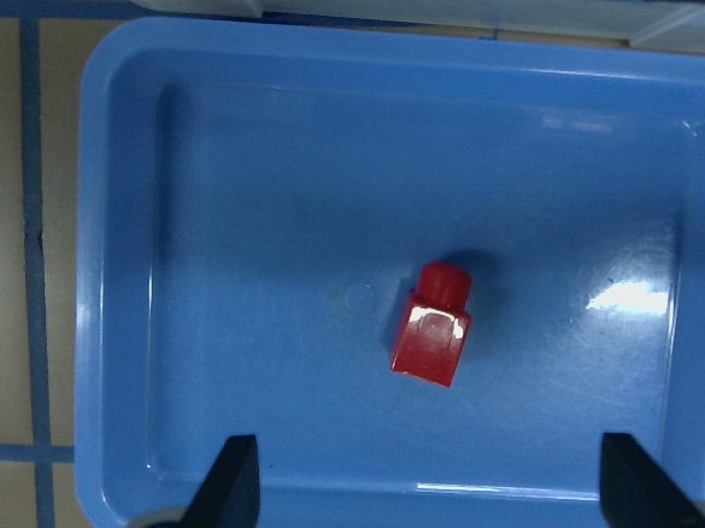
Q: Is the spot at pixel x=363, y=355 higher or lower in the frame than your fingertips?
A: higher
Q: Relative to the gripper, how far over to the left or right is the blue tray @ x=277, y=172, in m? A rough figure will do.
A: left 0.07
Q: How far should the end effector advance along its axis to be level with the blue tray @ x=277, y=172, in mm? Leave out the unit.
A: 140
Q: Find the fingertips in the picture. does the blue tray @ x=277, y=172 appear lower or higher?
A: higher
